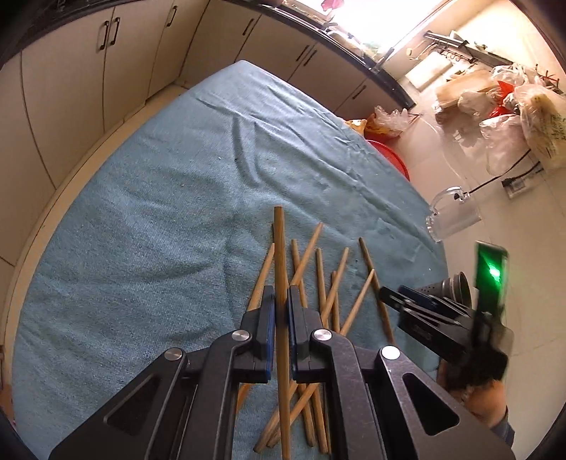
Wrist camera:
distance pixel (346, 317) and the blue cloth at (140, 219) about 22.9 cm
At what distance from the camera does the blue cloth at (140, 219) appear? about 15.3 cm
the depth at pixel (317, 91)? about 116.2 cm
Need depth of pixel (369, 207) from the camera. about 34.4 cm
What distance is pixel (346, 317) from the camera at? about 22.5 cm
In terms of distance to the camera, which is greater: pixel (157, 276) or pixel (462, 269)? pixel (462, 269)
